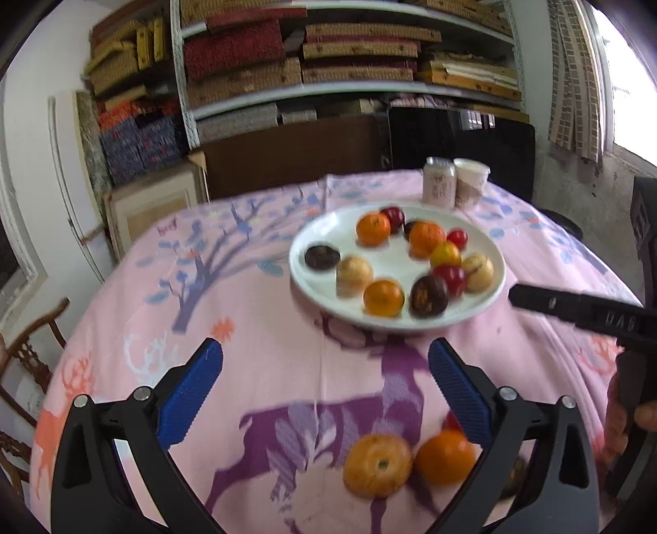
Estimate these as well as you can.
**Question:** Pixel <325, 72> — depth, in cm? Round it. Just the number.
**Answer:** 88

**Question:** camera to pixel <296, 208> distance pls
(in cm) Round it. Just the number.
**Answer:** 48

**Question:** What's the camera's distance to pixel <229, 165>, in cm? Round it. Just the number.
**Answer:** 104

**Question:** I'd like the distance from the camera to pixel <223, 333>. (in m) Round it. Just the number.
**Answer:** 0.24

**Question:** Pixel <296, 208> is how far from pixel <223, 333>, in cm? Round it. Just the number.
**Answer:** 31

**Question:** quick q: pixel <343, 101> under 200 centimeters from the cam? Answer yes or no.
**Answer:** yes

